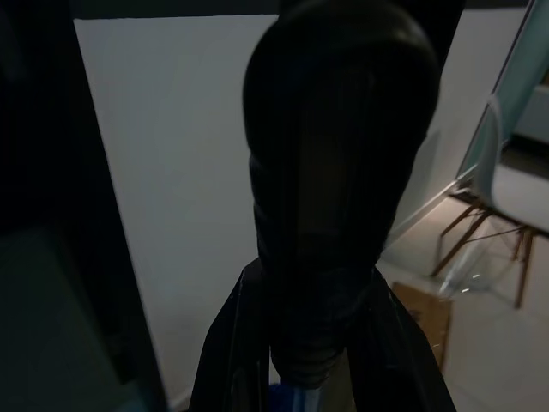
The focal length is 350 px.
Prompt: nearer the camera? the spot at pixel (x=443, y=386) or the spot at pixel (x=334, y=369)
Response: The spot at pixel (x=443, y=386)

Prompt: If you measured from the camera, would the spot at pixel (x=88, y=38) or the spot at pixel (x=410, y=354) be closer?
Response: The spot at pixel (x=410, y=354)

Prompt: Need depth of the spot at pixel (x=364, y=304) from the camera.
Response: 3.0 inches

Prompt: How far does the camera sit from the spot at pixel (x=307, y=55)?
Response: 2.1 inches

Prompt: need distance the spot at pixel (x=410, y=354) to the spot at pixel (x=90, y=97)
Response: 19.0 inches

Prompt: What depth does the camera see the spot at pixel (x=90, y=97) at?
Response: 17.3 inches

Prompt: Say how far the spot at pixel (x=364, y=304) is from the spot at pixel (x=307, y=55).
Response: 2.1 inches

